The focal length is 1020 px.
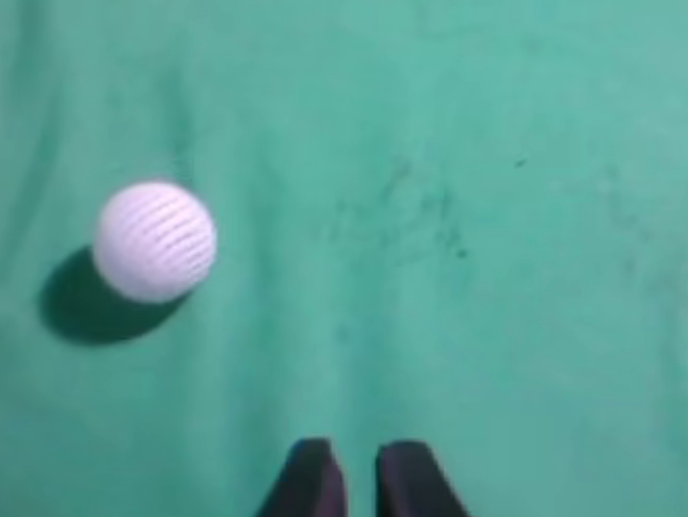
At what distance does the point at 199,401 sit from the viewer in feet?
1.10

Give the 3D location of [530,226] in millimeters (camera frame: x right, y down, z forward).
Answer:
(66, -11, 361)

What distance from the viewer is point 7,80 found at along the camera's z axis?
39.6 cm

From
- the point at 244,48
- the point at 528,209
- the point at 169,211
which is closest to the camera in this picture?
the point at 169,211

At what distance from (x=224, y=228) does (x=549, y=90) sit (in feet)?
0.44

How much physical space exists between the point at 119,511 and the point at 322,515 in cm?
24.2

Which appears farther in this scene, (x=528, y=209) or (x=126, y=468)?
(x=528, y=209)

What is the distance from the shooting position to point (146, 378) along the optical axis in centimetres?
34.1

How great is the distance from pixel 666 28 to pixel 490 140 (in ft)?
0.29

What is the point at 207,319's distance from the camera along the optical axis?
349mm

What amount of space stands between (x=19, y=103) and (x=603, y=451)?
24.7 cm

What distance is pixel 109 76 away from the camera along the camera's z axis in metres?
0.40

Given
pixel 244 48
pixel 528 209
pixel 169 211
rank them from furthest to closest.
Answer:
pixel 244 48, pixel 528 209, pixel 169 211

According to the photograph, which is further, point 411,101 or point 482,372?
point 411,101

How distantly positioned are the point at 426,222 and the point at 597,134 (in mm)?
74

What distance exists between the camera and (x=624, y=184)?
0.37 meters

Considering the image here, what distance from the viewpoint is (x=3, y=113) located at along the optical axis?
1.276 feet

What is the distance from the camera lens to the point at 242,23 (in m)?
0.41

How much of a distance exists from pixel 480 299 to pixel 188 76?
0.471 ft

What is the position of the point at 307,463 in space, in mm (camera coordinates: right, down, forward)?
(-4, 22, 109)

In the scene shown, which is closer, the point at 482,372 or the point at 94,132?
the point at 482,372

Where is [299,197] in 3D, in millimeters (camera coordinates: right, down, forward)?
(-16, -22, 369)

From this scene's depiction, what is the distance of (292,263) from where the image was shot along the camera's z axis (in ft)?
1.17
